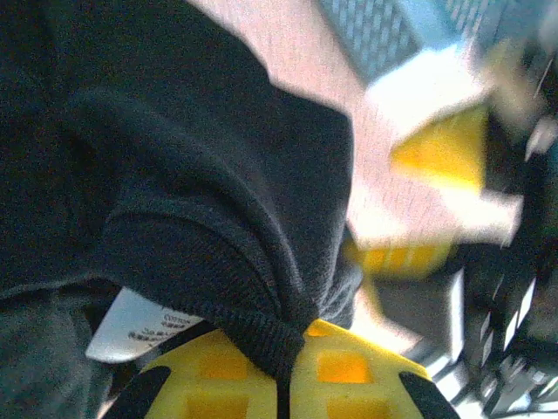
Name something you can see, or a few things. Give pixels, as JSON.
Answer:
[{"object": "small white label", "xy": [132, 327]}]

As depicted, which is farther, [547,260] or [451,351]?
[451,351]

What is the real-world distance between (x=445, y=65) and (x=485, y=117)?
30.5cm

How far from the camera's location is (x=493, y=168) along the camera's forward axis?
20.6cm

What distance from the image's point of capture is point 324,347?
0.071 metres

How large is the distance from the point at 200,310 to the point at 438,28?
504 millimetres

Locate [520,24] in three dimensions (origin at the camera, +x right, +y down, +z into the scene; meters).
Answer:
(0.078, -0.060, 0.109)

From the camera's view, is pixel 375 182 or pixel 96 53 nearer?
pixel 96 53

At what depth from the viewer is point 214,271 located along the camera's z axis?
3.34 inches

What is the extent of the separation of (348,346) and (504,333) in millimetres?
107

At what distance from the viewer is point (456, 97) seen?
435mm

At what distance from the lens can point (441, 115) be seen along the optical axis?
0.717 ft

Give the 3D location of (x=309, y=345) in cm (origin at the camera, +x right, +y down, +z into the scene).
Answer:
(0.7, 2.9, 7.2)

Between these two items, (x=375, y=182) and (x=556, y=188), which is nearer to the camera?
(x=556, y=188)

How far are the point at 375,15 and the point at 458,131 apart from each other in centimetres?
17.5

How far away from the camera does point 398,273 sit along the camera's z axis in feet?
0.471

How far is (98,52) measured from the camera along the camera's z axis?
0.630ft

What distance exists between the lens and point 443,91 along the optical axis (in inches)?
16.79
